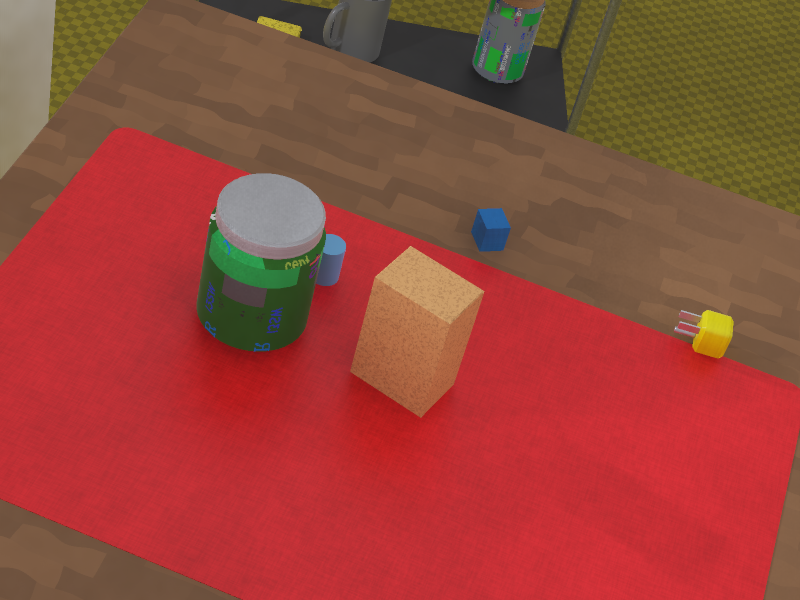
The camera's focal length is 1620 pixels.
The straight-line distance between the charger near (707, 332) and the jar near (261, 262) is 35 cm.
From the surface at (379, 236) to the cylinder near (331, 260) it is 8 cm.
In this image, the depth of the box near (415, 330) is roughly 109 cm.
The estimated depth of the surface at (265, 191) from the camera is 111 cm.
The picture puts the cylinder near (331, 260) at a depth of 119 cm.
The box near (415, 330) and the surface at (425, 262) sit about 5 cm from each other.
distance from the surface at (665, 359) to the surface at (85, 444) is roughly 44 cm
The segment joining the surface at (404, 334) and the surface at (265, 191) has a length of 14 cm.
